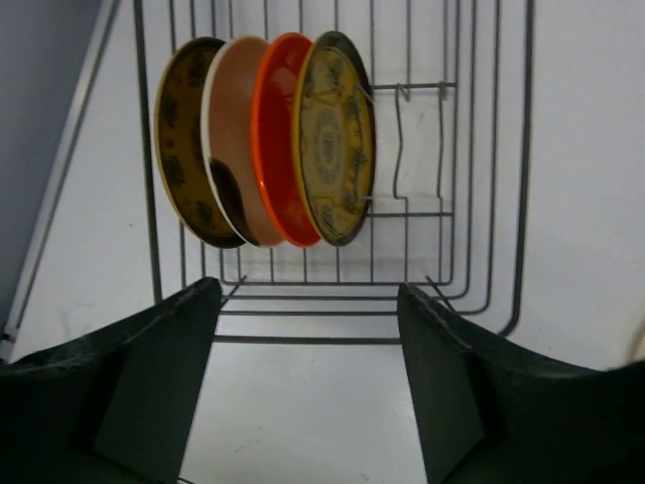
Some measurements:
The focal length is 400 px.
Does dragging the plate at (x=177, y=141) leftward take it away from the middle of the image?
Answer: yes
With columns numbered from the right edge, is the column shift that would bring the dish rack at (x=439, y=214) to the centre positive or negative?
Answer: positive
